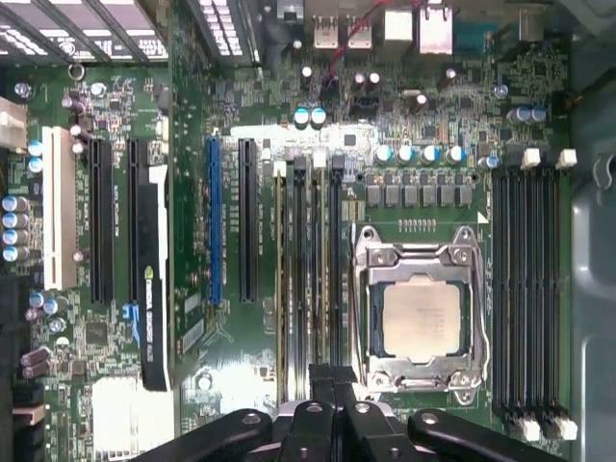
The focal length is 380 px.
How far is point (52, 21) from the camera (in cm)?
17.1
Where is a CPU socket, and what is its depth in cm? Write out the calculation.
Pixel: (422, 341)
Endpoints: (420, 243), (420, 391)
Size in the image = 391 - 243 = 148 px
Real size ≈ 8.3 cm
Distance from the camera = focal length × real size / size in the image = 380 × 8.3 / 148 = 21.3 cm
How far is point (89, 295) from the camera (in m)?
0.214
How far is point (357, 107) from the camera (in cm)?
20.8
